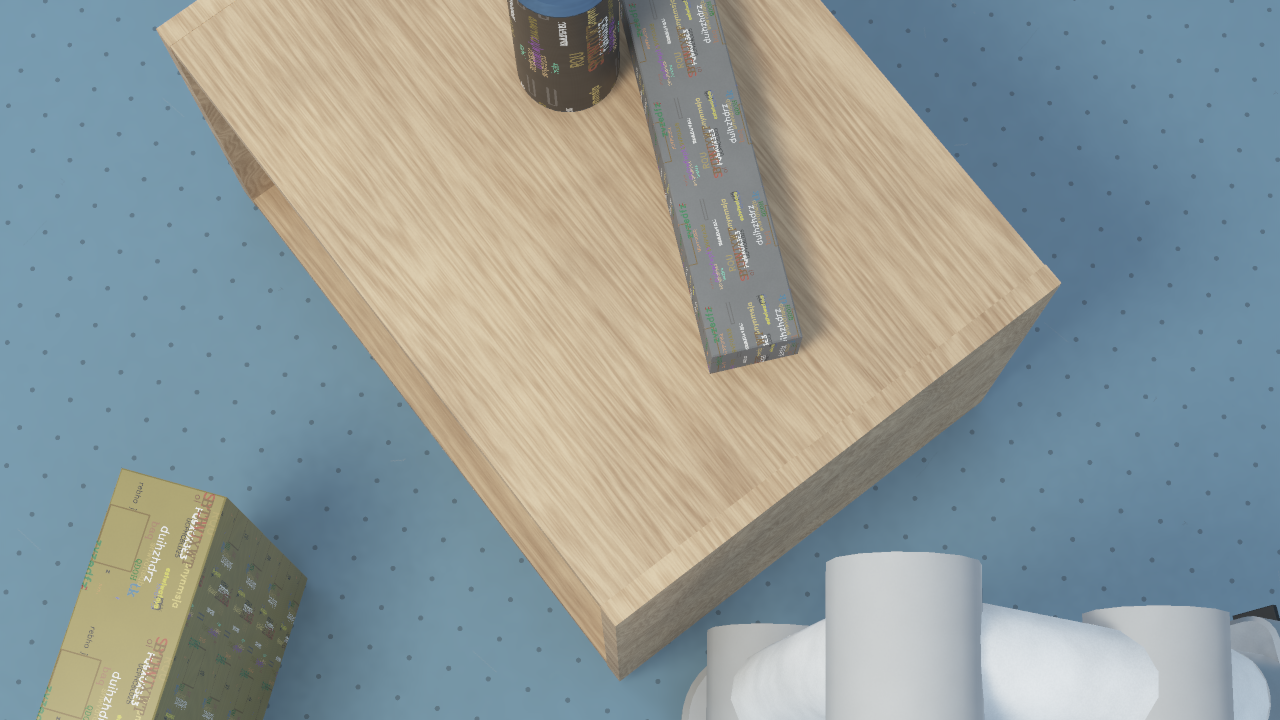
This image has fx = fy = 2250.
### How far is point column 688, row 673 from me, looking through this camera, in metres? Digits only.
1.35

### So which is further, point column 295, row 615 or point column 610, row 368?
point column 295, row 615

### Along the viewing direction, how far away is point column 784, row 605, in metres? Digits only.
1.36

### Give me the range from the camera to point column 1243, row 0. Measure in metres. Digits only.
1.46

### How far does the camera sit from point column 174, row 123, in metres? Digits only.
1.44

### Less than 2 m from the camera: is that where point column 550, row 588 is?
yes

